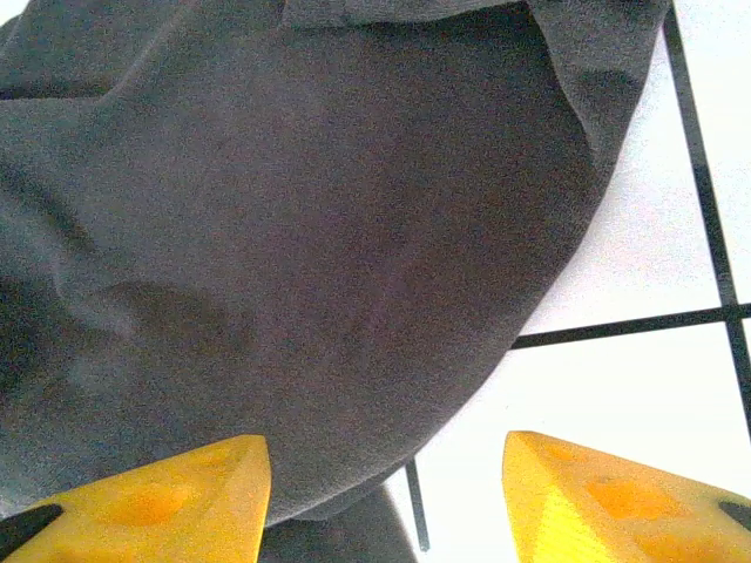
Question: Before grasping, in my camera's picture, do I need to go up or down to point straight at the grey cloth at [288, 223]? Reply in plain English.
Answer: In the camera picture, the vertical way to aim at the grey cloth at [288, 223] is up.

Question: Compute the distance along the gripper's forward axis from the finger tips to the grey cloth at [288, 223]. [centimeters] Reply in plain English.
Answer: In the gripper's forward direction, the gap from the tips to the grey cloth at [288, 223] measures 9.4 centimeters.

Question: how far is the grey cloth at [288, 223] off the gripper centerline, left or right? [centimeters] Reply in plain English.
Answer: The horizontal offset in the image from the tool tip to the grey cloth at [288, 223] is 3.4 centimeters left.

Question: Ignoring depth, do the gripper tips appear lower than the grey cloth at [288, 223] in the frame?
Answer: Yes.

